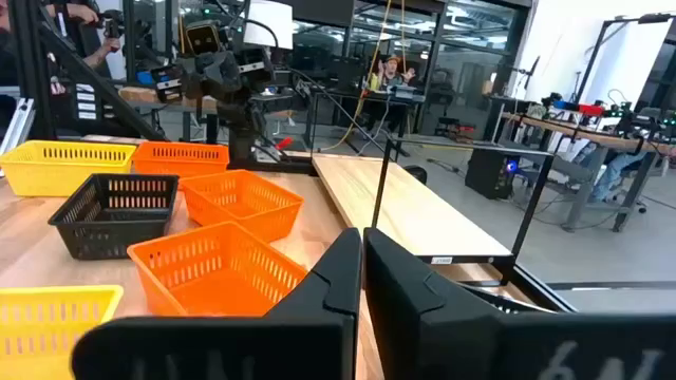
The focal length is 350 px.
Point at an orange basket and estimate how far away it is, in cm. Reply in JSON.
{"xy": [212, 272], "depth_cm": 38.8}
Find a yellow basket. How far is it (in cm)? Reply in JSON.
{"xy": [48, 315], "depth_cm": 25.7}
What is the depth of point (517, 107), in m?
3.764
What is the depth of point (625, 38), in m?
3.290
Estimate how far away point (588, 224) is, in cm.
308.2
